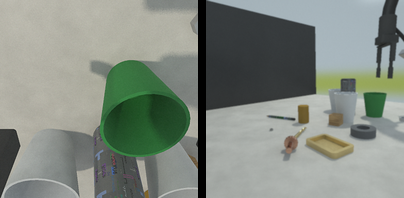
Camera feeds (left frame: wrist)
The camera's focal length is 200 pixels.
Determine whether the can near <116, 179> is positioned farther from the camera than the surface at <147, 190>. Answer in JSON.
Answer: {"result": false}
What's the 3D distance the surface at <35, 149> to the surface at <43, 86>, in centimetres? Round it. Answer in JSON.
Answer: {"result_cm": 8}
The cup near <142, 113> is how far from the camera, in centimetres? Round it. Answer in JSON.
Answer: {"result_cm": 23}
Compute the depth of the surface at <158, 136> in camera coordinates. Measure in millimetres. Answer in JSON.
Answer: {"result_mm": 201}
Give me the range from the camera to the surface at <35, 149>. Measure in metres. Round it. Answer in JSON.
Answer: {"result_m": 0.24}
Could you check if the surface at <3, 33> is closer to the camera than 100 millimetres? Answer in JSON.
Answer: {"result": false}
